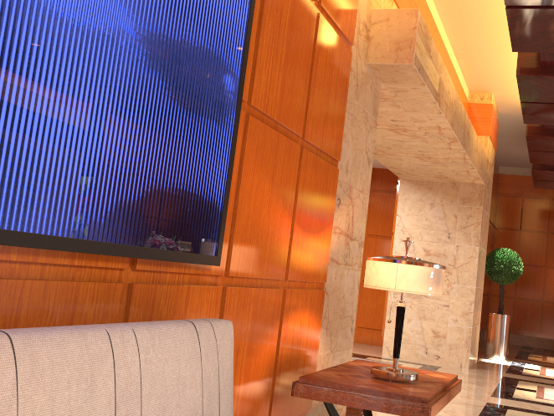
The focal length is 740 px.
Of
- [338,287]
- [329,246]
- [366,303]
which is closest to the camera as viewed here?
[329,246]

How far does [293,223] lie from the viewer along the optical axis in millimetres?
4166

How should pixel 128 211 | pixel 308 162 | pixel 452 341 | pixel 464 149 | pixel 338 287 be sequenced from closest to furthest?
pixel 128 211
pixel 308 162
pixel 338 287
pixel 464 149
pixel 452 341

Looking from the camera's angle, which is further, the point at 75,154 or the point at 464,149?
the point at 464,149

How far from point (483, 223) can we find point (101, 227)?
32.0 ft

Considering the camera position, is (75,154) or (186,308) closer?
(75,154)

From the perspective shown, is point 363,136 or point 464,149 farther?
point 464,149

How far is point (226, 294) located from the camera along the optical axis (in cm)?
339

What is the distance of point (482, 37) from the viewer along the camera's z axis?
879 centimetres

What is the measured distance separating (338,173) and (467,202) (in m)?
6.74

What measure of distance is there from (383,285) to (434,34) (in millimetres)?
4702

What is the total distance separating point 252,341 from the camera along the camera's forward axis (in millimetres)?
3731

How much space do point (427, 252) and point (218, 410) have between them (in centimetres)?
898

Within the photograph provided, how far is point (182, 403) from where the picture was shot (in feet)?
7.88

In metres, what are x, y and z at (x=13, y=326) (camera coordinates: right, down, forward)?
(-0.72, 0.32, 2.09)

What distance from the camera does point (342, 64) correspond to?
4.77 meters

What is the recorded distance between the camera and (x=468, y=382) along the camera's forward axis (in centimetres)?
938

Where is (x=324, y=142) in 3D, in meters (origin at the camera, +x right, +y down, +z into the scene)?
(0.29, -0.40, 4.54)

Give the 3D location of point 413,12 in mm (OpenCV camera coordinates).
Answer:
(1017, -1455, 5411)

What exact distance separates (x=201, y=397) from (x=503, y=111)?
1086 cm

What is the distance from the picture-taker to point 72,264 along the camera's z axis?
2.31 m

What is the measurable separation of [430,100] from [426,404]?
335 cm

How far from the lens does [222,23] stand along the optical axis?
117 inches
